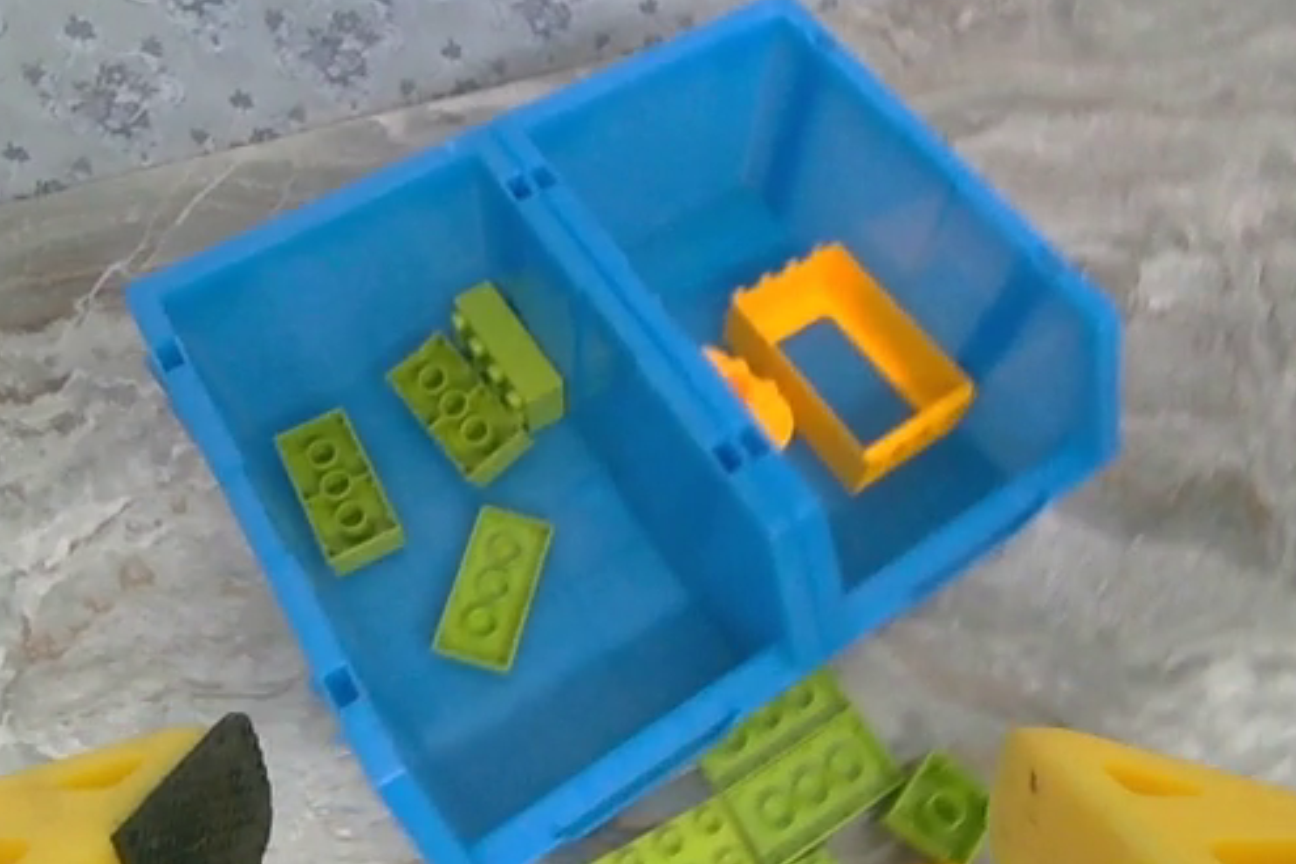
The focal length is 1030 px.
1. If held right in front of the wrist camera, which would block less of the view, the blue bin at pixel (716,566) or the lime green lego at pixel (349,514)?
The lime green lego
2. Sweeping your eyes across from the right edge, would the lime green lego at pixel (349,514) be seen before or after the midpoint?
After
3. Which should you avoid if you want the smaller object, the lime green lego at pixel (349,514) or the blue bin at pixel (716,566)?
The blue bin
